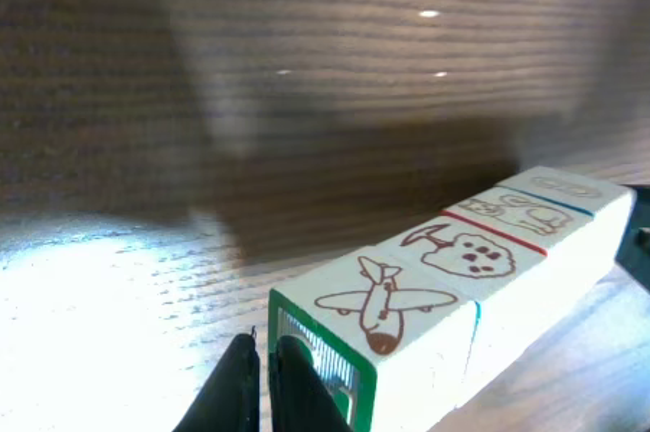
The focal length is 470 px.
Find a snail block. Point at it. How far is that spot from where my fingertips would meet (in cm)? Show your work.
Where the fingertips would meet: at (261, 359), depth ≈ 9.5 cm
Snail block: at (513, 251), depth ≈ 10.9 cm
Forward = object depth - fingertip depth = 10.9 - 9.5 = 1.4 cm
Right of the fingertips ≈ 5.9 cm
Down from the fingertips ≈ -2.0 cm
Straight-line distance = sqrt(forward^2 + right^2 + down^2) = sqrt(1.4^2 + 5.9^2 + (-2.0)^2) = 6.4 cm
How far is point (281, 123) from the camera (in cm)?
11.3
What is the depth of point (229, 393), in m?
0.068
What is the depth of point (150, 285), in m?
0.113
